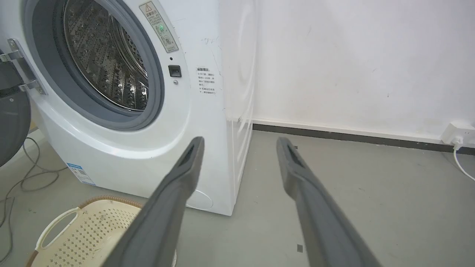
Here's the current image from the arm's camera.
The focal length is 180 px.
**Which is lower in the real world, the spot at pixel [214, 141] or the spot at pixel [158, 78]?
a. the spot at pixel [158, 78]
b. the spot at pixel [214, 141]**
b

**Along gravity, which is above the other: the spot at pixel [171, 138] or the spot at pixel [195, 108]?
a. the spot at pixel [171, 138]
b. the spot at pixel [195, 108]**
b

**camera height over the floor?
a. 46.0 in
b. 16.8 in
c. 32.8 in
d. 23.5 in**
d

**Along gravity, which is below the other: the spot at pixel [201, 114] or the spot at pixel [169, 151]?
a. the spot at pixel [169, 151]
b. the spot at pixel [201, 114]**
a

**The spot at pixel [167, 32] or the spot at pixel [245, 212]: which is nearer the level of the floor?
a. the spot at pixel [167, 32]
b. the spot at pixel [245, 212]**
b

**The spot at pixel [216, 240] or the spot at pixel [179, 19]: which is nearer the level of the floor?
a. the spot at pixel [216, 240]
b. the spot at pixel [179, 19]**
a

